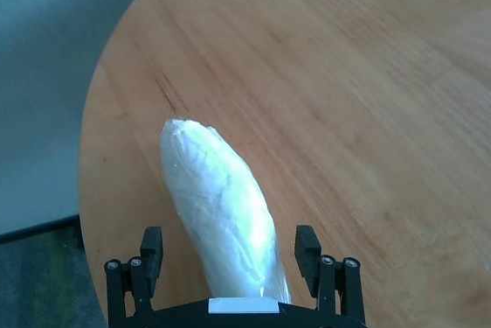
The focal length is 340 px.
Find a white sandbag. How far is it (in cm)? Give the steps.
Location: (220, 203)
Opposite edges: (186, 229), (263, 197)
Size in the image = √((263 − 186)² + (229 − 197)²) = 83 px
Real size ≈ 4.2 cm
Depth = focal length × real size ÷ size in the image = 340 × 4.2 ÷ 83 = 17.2 cm
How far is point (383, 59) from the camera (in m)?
0.256
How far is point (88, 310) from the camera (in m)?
0.888
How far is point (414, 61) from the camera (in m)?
0.252
